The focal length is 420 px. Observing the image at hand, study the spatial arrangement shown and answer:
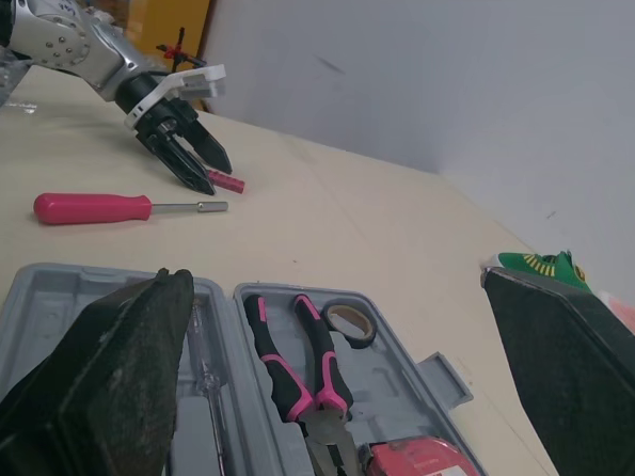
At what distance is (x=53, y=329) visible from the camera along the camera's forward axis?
0.738 ft

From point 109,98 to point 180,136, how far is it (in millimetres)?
81

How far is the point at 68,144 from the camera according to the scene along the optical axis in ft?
1.374

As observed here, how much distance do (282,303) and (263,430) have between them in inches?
4.56

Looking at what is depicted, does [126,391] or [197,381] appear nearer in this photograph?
[126,391]

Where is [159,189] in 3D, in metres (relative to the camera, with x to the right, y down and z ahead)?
(-0.154, -0.048, 0.410)

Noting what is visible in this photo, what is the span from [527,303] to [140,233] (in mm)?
318

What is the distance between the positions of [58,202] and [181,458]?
0.713 feet

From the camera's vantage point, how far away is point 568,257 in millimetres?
522

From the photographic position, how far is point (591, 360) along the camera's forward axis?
64mm

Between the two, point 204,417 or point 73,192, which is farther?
point 73,192

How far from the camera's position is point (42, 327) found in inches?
8.75

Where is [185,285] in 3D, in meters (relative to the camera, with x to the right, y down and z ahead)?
(-0.030, 0.011, 0.095)

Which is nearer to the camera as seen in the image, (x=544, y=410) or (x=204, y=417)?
(x=544, y=410)

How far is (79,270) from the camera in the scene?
251mm

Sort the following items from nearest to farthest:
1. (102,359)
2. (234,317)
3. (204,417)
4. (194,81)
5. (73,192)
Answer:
(102,359) < (204,417) < (234,317) < (73,192) < (194,81)

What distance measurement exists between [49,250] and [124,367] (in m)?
0.272

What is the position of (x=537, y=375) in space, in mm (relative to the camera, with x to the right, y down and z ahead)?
(41, 26, 79)

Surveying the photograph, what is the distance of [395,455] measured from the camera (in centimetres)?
21.9

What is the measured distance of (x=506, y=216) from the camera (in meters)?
0.774

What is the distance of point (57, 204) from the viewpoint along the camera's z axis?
0.999 ft

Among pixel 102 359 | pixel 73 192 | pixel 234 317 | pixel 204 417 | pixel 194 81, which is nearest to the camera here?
pixel 102 359

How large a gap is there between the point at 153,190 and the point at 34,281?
7.18 inches
